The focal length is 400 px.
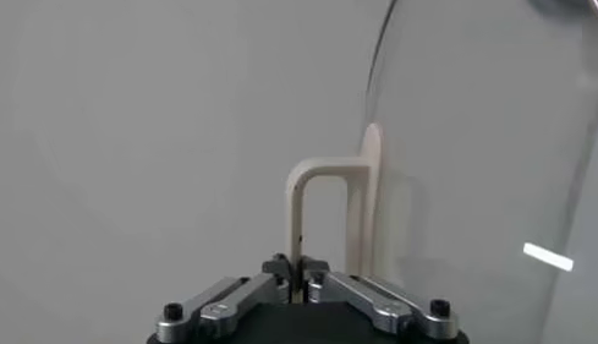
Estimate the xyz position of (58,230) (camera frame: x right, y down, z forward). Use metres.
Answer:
(-0.365, 0.089, 0.582)

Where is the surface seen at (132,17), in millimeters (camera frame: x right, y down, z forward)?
(-220, -204, 515)

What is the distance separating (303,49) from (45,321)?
1.913 feet

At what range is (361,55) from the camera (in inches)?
20.90

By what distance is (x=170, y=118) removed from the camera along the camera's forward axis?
54.7 cm

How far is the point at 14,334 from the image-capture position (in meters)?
0.623

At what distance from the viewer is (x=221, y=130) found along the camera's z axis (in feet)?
1.815

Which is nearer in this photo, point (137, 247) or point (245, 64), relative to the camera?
point (245, 64)

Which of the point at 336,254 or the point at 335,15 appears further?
the point at 336,254

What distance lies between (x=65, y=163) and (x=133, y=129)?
0.117m

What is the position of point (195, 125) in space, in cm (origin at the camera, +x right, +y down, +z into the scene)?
(-14.5, -6.5, 55.0)

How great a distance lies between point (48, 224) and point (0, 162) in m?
0.113

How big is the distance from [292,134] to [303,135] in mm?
15

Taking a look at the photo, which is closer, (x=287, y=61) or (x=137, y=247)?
(x=287, y=61)

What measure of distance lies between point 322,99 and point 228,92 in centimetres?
12.8

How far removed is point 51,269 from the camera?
0.597 meters

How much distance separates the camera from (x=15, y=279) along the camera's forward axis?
1.966ft

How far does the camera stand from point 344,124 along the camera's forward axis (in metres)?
0.552

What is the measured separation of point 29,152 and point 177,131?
0.727 ft

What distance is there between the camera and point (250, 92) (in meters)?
0.541

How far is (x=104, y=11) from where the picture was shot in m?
0.512
